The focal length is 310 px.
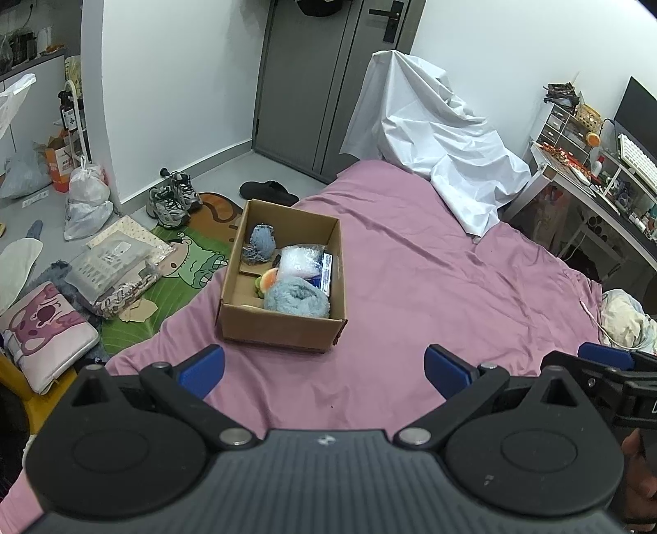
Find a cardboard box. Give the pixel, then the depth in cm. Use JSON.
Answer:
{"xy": [279, 329], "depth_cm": 35.9}

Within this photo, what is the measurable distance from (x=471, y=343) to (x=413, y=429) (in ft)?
1.50

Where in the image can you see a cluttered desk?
(596, 181)

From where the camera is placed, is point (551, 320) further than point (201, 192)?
No

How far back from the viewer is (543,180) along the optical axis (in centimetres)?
67.1

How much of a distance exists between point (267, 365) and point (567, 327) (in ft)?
2.12

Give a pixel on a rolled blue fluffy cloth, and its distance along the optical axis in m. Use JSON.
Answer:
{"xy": [297, 301], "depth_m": 0.391}

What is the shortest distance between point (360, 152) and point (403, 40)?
576 mm

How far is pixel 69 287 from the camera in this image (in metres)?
0.80

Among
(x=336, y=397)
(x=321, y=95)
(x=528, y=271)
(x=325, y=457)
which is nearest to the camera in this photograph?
(x=325, y=457)

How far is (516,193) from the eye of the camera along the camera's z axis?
79.5 centimetres

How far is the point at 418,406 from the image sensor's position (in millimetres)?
372

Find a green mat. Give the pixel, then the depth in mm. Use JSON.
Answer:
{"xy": [181, 271], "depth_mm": 988}

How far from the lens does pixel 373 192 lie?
0.71 meters

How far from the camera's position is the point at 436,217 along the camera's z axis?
0.70 meters

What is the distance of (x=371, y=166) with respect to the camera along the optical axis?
2.657ft

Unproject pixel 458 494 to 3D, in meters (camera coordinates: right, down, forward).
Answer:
(0.024, 0.040, 0.041)

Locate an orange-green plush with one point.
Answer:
(267, 281)

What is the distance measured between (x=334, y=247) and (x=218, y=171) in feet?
4.16

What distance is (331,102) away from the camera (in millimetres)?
1298

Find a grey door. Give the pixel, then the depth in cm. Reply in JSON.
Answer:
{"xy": [312, 82], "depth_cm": 127.7}

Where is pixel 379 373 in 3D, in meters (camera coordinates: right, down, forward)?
(0.075, 0.137, 0.404)

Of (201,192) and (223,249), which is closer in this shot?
(223,249)
